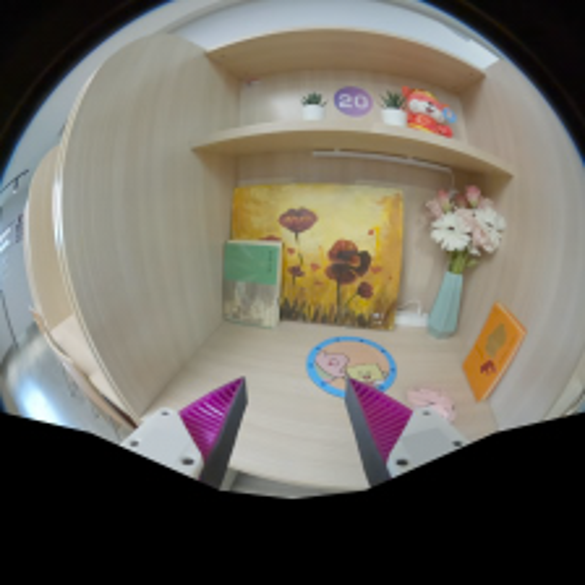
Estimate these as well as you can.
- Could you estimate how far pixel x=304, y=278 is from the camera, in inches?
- 25.4 inches
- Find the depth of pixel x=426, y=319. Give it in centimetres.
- 62.3 centimetres
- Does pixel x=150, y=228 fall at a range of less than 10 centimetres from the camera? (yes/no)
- no
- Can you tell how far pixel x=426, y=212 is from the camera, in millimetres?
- 512 millimetres
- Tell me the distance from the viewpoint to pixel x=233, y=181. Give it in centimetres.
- 63.8 centimetres
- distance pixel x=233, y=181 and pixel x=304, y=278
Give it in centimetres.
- 37.5 centimetres
